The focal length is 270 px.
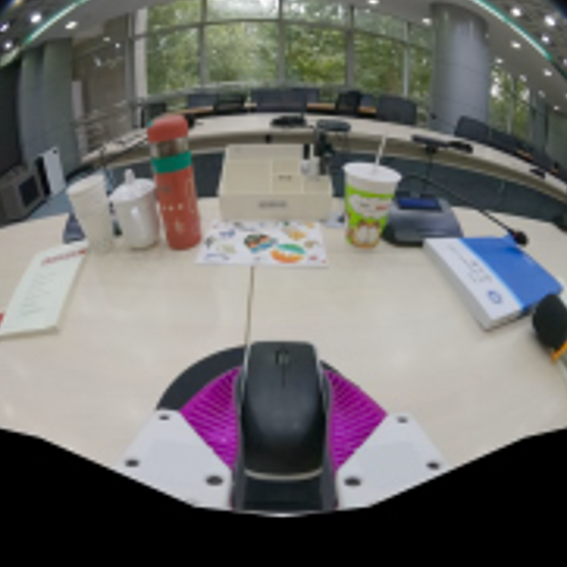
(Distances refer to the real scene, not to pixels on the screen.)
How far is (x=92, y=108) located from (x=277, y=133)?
470.1 centimetres

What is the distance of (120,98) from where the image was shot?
11.029 ft

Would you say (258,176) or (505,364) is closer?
(505,364)

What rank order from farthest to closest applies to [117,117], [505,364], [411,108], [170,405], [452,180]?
[117,117] → [411,108] → [452,180] → [505,364] → [170,405]

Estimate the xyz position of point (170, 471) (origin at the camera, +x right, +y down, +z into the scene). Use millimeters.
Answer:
(-35, 60, 65)

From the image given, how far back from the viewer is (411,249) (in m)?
0.465

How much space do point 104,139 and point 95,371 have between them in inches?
215.18

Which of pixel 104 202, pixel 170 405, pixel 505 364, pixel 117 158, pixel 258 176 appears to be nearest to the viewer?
pixel 170 405

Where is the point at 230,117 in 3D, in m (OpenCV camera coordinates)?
(-0.442, -1.365, 1.938)

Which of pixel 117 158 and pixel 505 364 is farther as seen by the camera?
pixel 117 158

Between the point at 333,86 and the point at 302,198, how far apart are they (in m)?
4.904

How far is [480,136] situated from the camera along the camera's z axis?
2353mm

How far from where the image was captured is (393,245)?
47.0 cm

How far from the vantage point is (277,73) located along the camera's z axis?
3.736 m

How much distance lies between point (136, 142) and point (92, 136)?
13.005 ft

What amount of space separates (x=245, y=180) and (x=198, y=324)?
32.5 cm

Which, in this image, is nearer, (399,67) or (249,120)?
(249,120)

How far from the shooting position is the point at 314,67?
3702 mm

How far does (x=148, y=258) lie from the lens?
436 mm

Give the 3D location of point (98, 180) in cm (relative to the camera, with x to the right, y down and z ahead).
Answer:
(-33.3, -18.0, 38.2)

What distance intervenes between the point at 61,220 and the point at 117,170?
1.286 meters

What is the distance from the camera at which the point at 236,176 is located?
1.732 feet

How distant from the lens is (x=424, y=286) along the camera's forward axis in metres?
0.386
